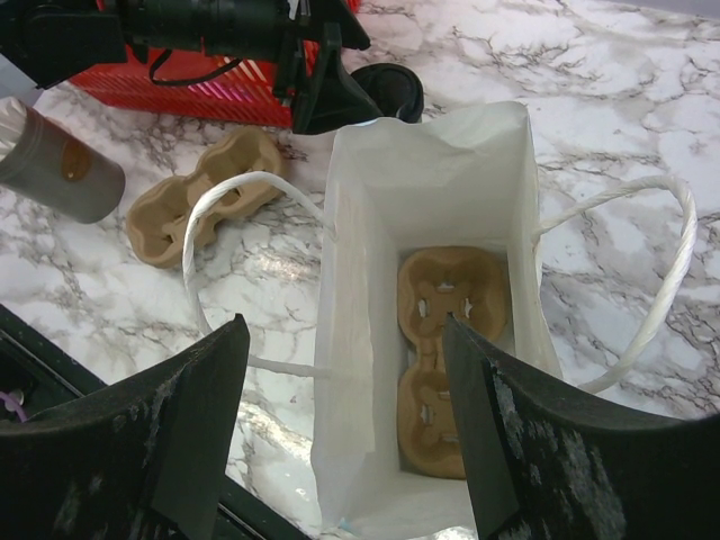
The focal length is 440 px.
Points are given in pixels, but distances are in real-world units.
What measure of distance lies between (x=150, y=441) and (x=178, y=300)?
53.4 centimetres

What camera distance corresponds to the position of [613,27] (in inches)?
20.67

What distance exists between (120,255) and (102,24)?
0.40 meters

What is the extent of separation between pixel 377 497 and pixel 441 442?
0.17 meters

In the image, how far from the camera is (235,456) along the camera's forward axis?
496 mm

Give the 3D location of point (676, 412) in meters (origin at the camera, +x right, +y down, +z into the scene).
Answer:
(0.288, 0.128, 0.400)

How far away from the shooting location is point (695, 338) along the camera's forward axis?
41.3 cm

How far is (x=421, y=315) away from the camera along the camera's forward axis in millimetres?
463

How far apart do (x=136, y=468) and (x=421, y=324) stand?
393 mm

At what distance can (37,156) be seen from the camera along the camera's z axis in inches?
20.86

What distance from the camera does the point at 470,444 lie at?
0.376ft

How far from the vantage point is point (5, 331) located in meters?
0.64

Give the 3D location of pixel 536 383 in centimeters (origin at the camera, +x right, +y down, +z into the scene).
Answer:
(3.6, 2.3, 9.0)

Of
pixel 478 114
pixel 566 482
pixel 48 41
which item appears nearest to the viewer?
pixel 566 482

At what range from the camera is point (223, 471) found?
0.398 ft

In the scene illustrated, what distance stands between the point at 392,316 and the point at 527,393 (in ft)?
1.05

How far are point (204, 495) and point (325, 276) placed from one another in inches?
5.72

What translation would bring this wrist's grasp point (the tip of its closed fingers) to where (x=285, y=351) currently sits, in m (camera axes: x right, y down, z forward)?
(-0.085, 0.073, 0.367)

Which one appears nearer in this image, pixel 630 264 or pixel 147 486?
pixel 147 486

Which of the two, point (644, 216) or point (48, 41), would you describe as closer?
point (48, 41)

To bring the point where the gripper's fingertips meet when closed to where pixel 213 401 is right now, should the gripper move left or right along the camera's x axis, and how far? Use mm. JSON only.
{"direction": "left", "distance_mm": 32}

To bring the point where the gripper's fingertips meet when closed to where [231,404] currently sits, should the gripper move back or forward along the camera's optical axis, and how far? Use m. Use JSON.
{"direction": "back", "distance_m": 0.021}

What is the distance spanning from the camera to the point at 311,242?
54.8 cm

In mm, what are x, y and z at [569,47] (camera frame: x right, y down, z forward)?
(252, -274, 532)

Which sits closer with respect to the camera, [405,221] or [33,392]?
[405,221]

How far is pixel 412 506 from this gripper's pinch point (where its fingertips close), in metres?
0.14

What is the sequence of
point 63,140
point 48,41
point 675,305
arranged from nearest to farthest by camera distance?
point 48,41, point 675,305, point 63,140
